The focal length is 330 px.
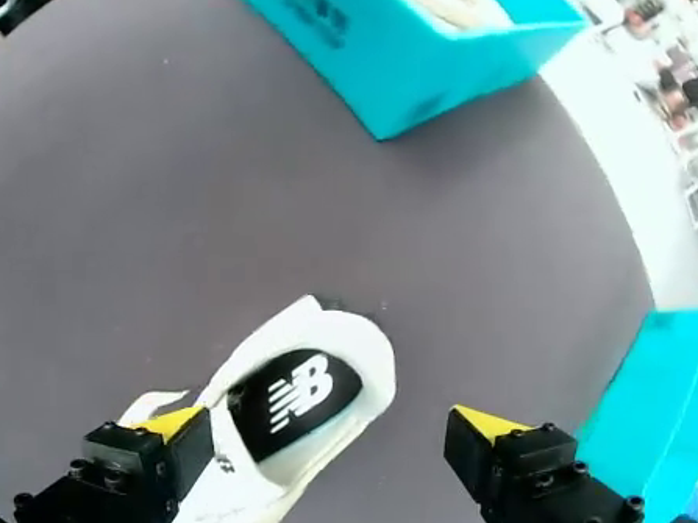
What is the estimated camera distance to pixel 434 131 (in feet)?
1.013

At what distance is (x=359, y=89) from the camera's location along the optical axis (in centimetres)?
26.0

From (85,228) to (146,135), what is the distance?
102 mm

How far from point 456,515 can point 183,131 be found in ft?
1.517

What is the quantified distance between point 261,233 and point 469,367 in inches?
8.55

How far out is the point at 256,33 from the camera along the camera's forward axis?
288 mm

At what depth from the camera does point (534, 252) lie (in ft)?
1.032

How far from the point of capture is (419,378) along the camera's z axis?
10.41 inches

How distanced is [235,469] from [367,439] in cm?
14.4

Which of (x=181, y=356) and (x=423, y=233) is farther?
(x=423, y=233)

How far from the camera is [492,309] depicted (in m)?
0.291

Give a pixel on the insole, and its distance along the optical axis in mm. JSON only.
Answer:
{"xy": [289, 400], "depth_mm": 200}

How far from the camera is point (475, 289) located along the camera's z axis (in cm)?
29.0

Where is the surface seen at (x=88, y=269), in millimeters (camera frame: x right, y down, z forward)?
(-222, 1, 216)

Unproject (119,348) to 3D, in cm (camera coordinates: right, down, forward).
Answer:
(-18.7, 6.8, 21.3)

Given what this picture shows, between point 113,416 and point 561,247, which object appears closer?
point 113,416

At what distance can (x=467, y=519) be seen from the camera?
25.3 centimetres

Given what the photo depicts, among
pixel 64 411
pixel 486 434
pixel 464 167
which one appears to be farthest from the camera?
pixel 464 167
